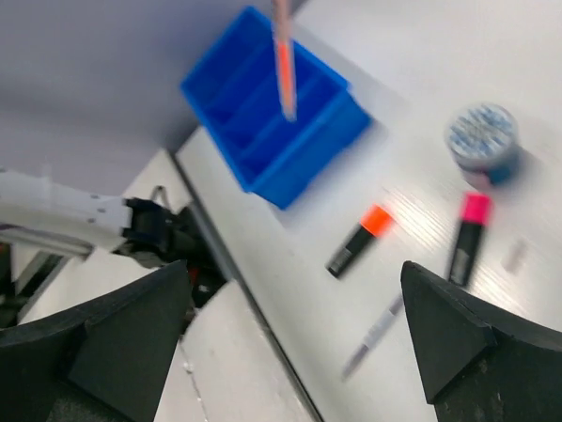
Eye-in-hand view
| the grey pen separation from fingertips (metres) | 0.308 |
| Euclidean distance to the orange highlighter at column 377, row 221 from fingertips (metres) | 0.325 |
